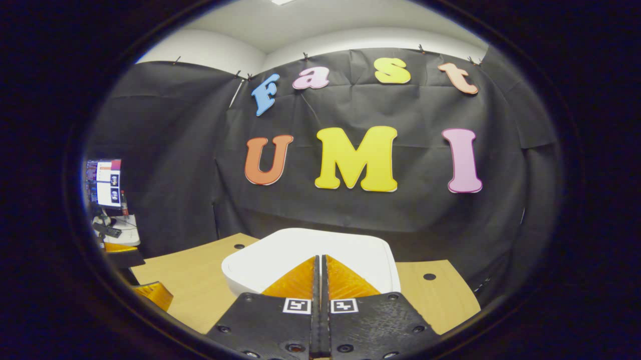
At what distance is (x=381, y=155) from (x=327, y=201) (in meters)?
0.313

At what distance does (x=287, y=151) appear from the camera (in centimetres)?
76.4

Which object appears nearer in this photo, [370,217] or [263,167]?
[370,217]

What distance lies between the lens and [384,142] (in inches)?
23.20

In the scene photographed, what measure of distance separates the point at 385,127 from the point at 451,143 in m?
0.295

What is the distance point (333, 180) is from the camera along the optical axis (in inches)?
26.56

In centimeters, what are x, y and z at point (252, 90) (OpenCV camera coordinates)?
(-52.8, -81.8, 91.8)

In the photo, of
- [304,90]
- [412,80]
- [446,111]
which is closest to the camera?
[446,111]

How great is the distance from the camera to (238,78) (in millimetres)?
959

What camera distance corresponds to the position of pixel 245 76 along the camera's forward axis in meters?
0.974

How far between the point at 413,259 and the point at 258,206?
2.718 feet

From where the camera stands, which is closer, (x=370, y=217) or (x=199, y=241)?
(x=370, y=217)

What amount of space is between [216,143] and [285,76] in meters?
0.720

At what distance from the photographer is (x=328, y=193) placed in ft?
2.232

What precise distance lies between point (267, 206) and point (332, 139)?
1.633ft

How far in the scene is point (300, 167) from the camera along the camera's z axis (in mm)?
734

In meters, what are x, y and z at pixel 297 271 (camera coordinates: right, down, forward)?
(-0.019, 0.077, 0.108)

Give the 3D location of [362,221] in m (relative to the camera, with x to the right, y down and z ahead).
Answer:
(0.161, 0.163, 0.614)

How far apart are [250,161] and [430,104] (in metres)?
0.994

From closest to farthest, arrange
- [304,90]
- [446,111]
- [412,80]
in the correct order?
[446,111] → [412,80] → [304,90]

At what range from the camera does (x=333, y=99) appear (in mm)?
688

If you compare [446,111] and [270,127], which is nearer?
[446,111]

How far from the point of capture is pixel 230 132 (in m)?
0.928
